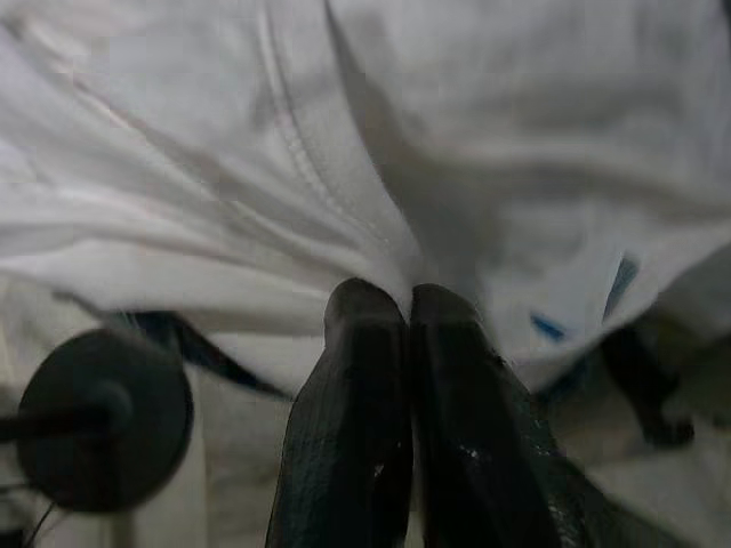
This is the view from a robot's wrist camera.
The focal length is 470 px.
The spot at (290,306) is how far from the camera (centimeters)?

11.2 cm

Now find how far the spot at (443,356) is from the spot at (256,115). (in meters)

0.064 m

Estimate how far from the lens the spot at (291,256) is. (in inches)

4.0 in

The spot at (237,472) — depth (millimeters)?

725 mm

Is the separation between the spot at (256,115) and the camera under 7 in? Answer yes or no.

yes

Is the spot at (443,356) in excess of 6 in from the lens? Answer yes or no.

no

